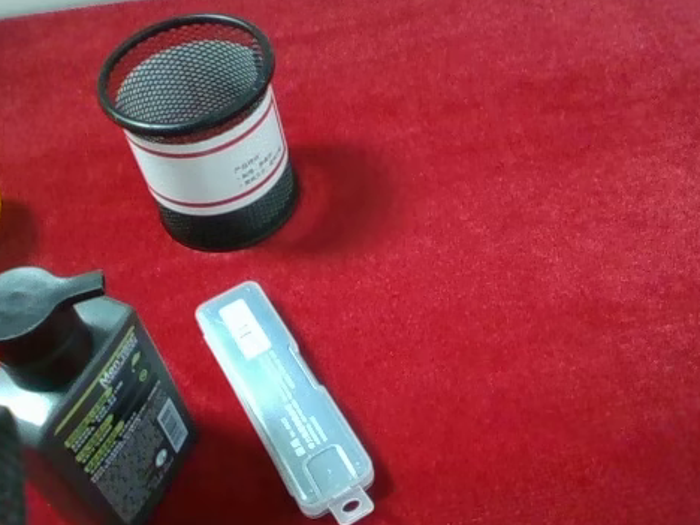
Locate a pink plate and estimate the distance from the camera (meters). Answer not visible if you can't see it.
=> not visible
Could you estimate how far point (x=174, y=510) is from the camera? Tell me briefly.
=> 0.395 m or so.
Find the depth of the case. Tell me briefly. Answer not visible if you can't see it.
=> It's 0.409 m away.
